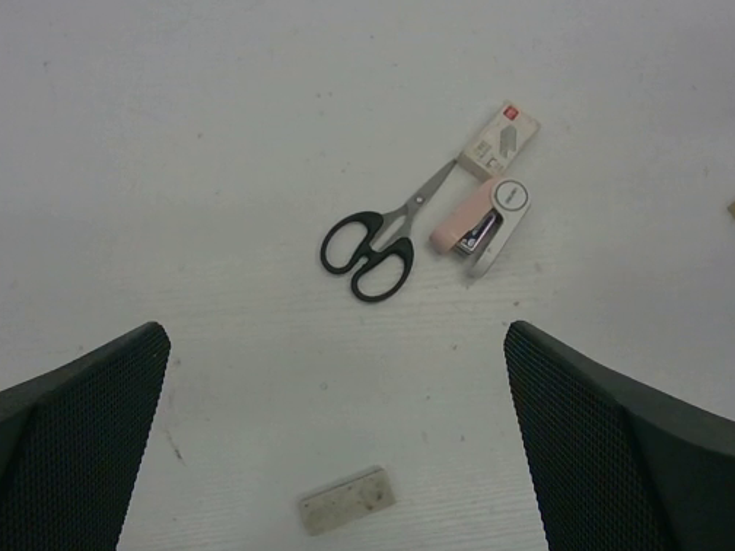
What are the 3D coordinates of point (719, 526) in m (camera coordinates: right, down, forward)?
(0.043, 0.030, 0.069)

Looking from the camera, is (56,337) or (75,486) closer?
(75,486)

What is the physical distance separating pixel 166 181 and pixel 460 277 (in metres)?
0.206

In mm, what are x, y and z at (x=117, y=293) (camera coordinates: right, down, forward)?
(-160, 12, 361)

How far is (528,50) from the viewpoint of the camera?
0.412m

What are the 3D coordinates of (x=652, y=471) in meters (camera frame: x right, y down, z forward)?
(0.041, 0.028, 0.082)

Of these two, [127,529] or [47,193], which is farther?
[47,193]

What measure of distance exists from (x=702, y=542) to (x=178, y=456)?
0.321 metres

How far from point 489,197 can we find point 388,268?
79 millimetres

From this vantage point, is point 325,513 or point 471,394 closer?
point 325,513

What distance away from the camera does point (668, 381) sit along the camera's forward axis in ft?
1.199

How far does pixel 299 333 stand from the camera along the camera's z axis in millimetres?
361

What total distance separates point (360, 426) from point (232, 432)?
3.09 inches

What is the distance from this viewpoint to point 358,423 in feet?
1.152

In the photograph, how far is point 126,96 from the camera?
0.390 m

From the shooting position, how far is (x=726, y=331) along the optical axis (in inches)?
14.74

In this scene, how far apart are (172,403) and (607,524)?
0.301 metres

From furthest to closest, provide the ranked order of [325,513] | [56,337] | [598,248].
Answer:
[598,248], [56,337], [325,513]

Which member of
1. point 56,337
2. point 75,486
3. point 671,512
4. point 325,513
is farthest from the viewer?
point 56,337

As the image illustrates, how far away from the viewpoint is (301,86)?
0.398 meters

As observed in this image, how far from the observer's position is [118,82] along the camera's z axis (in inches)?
15.44

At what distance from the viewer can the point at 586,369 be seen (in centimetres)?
11.1

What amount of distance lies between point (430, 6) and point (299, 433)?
1.036ft
